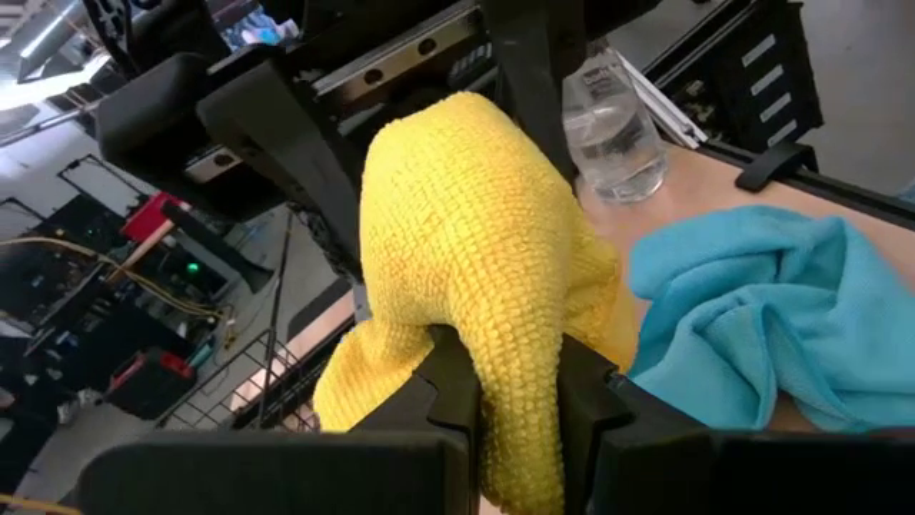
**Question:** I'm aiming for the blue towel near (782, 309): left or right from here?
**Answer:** right

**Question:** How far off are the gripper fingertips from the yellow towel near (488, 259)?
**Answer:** 33 mm

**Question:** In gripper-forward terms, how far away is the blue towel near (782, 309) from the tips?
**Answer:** 146 mm

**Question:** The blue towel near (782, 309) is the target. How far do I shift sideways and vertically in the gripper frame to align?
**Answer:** right by 177 mm, then down by 62 mm

